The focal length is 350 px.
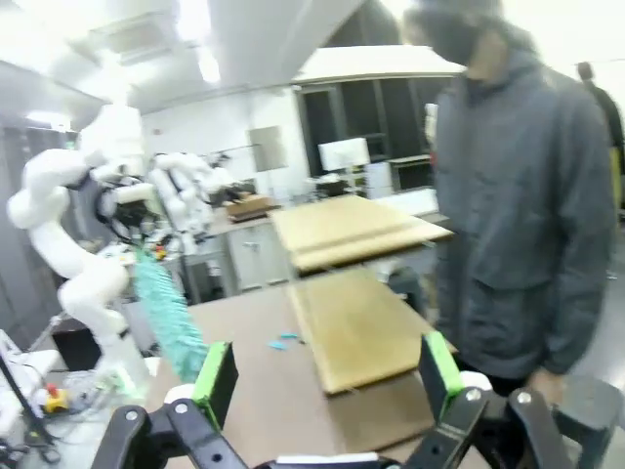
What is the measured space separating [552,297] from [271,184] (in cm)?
643.6

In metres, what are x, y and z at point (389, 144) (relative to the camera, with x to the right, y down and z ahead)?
(1.673, -2.153, 7.407)

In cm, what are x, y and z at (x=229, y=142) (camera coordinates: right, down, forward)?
(-155.4, -187.3, 629.3)

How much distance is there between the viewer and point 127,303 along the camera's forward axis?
240.4 cm

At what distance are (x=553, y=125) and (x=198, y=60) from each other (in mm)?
4455

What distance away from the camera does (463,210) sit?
68.0 centimetres

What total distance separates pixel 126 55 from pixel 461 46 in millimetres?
3444

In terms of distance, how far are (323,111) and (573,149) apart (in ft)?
22.37

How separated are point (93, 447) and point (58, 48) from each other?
2.94m

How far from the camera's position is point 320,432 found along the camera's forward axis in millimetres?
569

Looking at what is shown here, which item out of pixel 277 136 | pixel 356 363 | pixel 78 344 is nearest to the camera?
pixel 356 363

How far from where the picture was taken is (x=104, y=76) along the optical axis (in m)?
3.16

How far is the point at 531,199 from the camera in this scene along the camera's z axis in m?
0.52

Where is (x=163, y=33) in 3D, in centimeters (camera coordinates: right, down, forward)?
(-135.0, -188.4, 258.6)

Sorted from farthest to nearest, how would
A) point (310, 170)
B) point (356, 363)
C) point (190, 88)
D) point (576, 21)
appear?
point (310, 170), point (190, 88), point (576, 21), point (356, 363)

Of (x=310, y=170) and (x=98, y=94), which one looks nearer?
(x=98, y=94)

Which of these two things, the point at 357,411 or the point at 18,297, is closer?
the point at 357,411

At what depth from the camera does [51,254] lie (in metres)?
0.86

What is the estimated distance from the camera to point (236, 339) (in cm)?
94.0

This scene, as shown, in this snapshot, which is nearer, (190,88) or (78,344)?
(78,344)

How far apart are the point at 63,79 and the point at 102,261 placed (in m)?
3.16

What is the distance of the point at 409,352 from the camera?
0.50 m

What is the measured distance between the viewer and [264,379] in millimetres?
746
